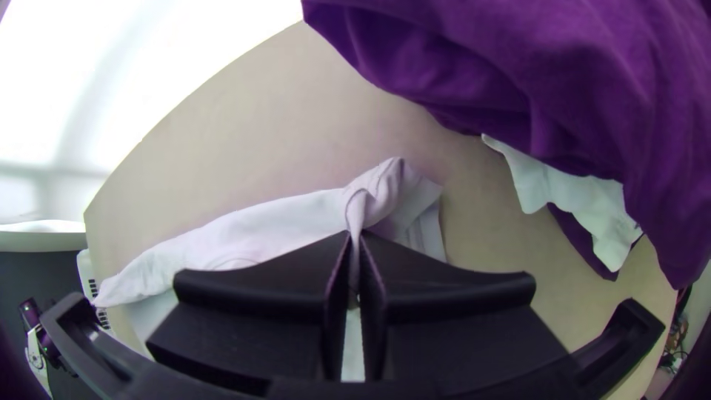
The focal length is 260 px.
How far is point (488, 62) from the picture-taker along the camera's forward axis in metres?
0.068

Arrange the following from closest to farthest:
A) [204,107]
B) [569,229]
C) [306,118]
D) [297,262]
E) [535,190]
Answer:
[297,262] → [535,190] → [569,229] → [306,118] → [204,107]

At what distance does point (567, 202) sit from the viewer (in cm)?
11.1

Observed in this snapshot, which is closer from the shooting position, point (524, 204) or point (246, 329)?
point (246, 329)

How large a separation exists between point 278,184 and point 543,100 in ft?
0.684

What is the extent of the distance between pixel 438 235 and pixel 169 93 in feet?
1.277

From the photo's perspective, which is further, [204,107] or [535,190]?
[204,107]

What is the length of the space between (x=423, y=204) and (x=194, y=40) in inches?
14.40

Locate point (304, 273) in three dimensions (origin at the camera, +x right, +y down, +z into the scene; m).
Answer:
(-0.012, 0.023, 0.053)

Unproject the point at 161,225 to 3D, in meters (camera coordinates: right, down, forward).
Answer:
(-0.269, 0.077, 0.269)

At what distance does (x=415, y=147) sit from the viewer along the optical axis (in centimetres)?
19.4

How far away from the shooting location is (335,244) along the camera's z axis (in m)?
0.081

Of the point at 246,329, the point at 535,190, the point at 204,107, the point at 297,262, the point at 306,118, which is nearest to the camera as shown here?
the point at 246,329

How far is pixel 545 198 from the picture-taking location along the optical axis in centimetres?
12.2

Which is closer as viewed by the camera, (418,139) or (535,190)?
(535,190)

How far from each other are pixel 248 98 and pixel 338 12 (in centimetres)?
19.1

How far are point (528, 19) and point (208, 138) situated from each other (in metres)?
0.295

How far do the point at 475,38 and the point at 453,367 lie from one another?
80 mm

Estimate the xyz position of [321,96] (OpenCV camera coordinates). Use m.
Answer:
(-0.031, -0.065, 0.219)

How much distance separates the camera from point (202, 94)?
0.263 m

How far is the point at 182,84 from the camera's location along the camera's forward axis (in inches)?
11.05

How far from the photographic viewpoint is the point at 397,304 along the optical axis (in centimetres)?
3.7

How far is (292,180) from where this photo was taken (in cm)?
21.9
